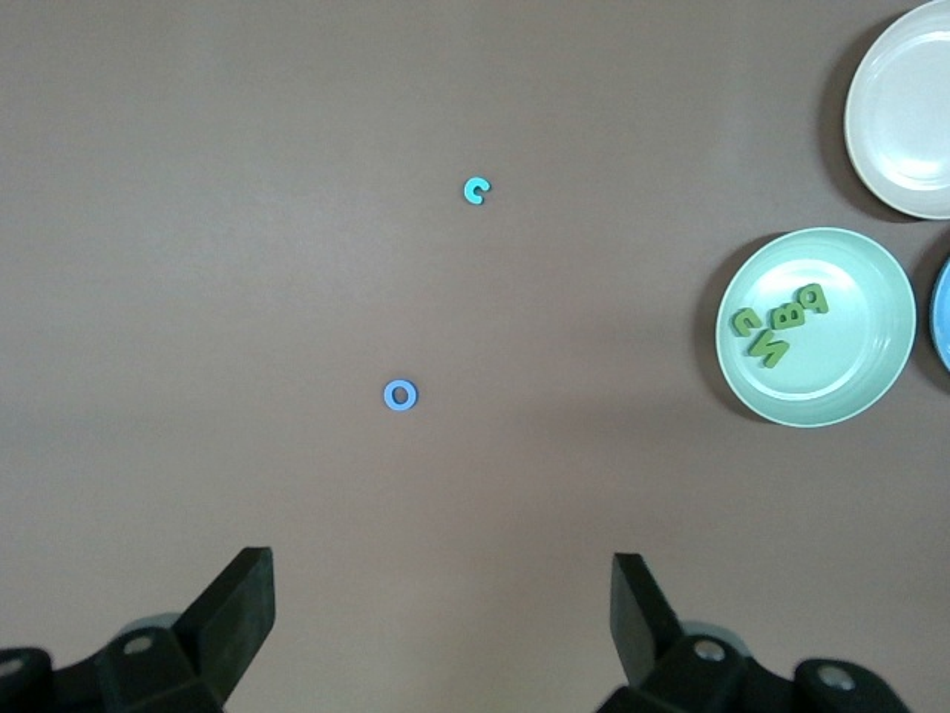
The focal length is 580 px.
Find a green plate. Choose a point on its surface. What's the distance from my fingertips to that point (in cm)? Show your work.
Where the fingertips would meet: at (443, 580), depth ≈ 16.4 cm
Green plate: at (817, 323), depth ≈ 58.2 cm
Forward = object depth − fingertip depth = 58.2 − 16.4 = 41.8 cm
Right of the fingertips ≈ 35.4 cm
Down from the fingertips ≈ -10.3 cm
Distance = √(forward² + right² + down²) = √(41.8² + 35.4² + (-10.3)²) = 55.7 cm
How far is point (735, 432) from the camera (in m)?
0.604
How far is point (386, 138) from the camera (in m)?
0.561
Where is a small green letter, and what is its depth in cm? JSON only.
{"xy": [747, 320], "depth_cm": 57.8}
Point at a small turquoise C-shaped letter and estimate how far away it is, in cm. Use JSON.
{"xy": [477, 184], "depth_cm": 56.3}
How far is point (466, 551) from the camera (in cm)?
62.4
